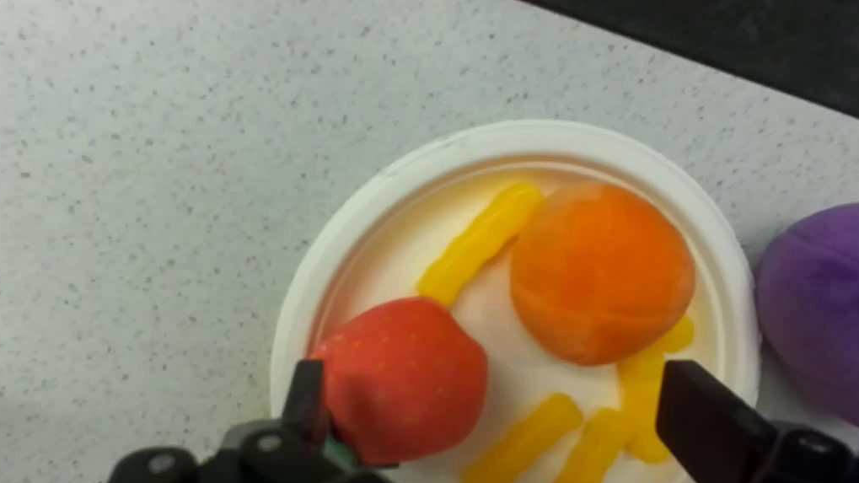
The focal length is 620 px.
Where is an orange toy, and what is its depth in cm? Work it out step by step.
Position in the image: (602, 275)
Edges: (535, 339), (660, 213)
Span in the image = sqrt((660 - 535)^2 + (339 - 213)^2) = 177 px
Real span: about 5.2 cm
Depth = focal length * real span / span in the image = 620 * 5.2 / 177 = 18.2 cm
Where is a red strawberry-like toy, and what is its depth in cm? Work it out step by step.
Position in the image: (408, 383)
Edges: (381, 305), (430, 456)
Span in the image = sqrt((430 - 381)^2 + (456 - 305)^2) = 159 px
Real span: about 4.8 cm
Depth = focal length * real span / span in the image = 620 * 4.8 / 159 = 18.7 cm
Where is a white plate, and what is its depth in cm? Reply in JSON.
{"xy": [331, 252], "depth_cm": 20.2}
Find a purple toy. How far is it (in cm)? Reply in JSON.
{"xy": [838, 312], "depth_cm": 18.7}
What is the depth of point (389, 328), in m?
0.18
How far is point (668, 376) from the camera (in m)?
0.15
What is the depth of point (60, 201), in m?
0.20
